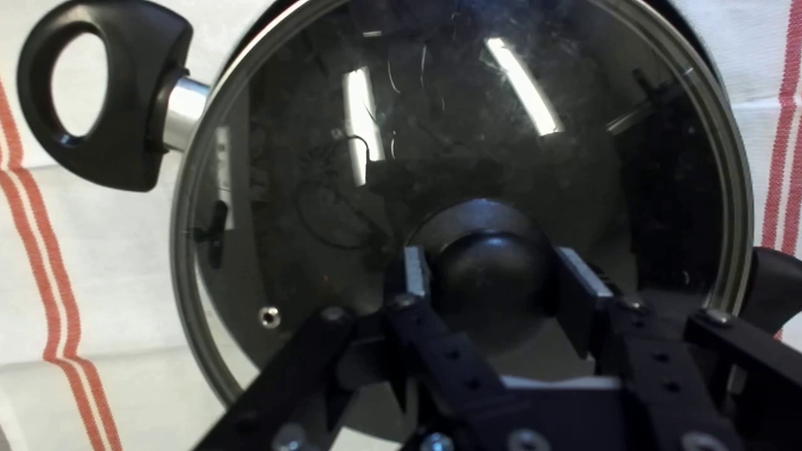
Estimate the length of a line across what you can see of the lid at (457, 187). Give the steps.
Real size ≈ 24.7 cm
Edges: (176, 207), (744, 168)
Size in pixels = sqrt((744 - 176)^2 + (207 - 168)^2) = 569 px
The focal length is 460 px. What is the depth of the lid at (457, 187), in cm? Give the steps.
Distance from the camera = focal length * real size / size in pixels = 460 * 24.7 / 569 = 20.0 cm
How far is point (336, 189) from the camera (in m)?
0.199
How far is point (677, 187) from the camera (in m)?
0.204
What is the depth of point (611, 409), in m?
0.090
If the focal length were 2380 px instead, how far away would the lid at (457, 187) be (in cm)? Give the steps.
Distance from the camera = focal length * real size / size in pixels = 2380 * 24.7 / 569 = 103.3 cm
